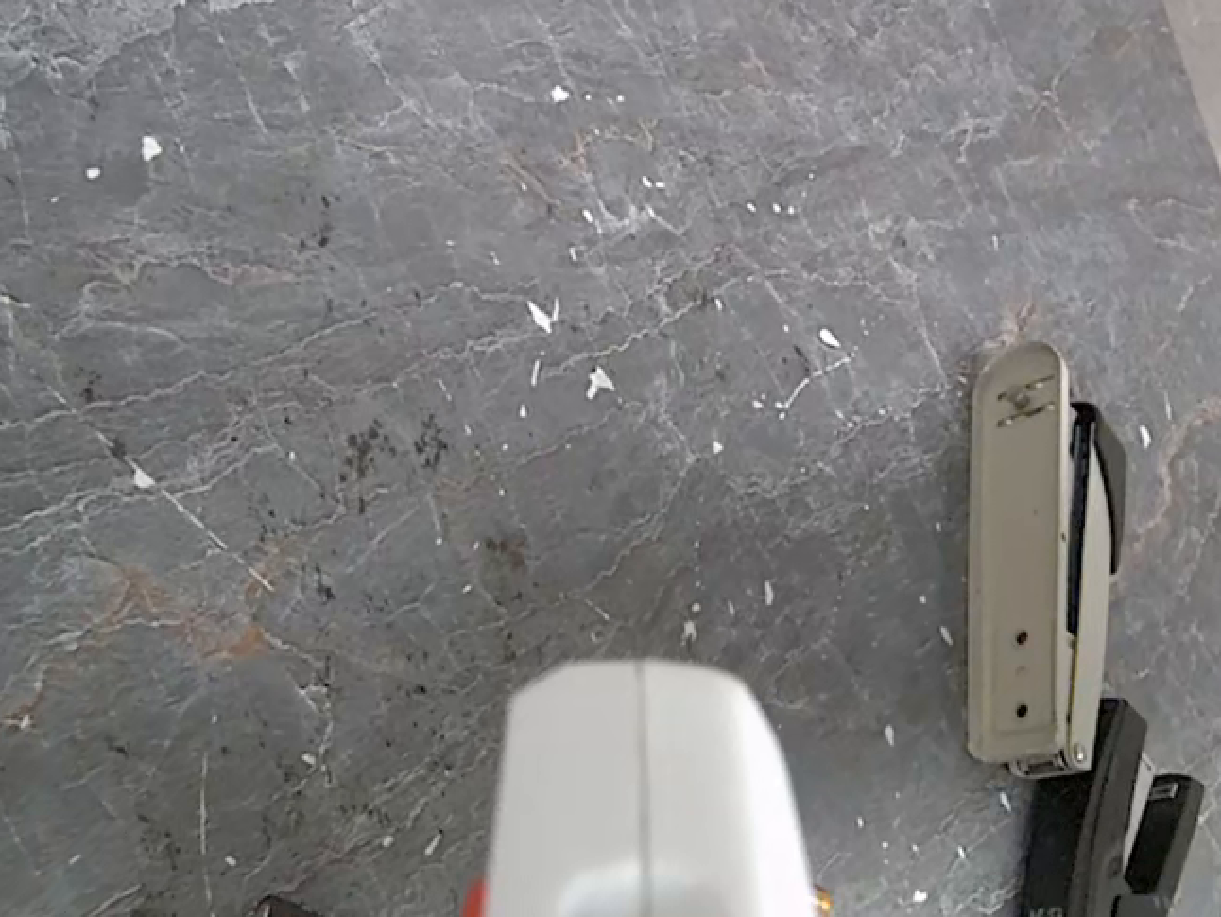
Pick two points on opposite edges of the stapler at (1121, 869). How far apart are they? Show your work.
Real span ≈ 5.3 cm
Opposite edges: (1029, 839), (1174, 887)
Span in pixels = √((1174 - 1029)² + (887 - 839)²) = 153 px
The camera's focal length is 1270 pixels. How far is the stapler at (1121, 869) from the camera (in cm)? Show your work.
Depth = focal length × real span / span in pixels = 1270 × 5.3 / 153 = 44.0 cm
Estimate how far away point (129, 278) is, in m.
0.289
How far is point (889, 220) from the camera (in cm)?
49.2
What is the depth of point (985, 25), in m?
0.587
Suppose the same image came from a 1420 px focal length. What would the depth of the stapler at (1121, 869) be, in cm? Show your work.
Depth = focal length × real span / span in pixels = 1420 × 5.3 / 153 = 49.2 cm
